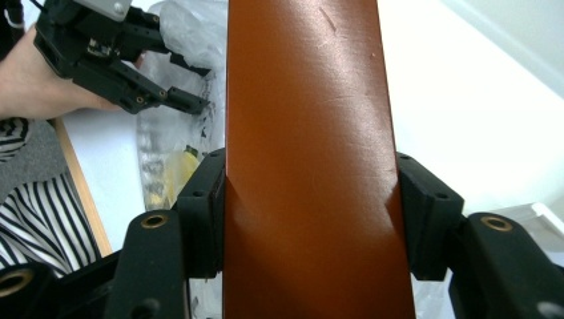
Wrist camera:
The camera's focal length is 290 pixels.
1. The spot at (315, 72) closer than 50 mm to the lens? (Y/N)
N
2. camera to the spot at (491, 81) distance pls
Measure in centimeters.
approx. 28.5 cm
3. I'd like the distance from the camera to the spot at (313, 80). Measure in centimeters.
approx. 9.1 cm
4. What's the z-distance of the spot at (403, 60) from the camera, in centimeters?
approx. 30.1 cm
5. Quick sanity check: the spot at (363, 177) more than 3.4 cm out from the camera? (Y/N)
Y
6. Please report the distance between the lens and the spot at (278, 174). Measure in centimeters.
approx. 8.5 cm
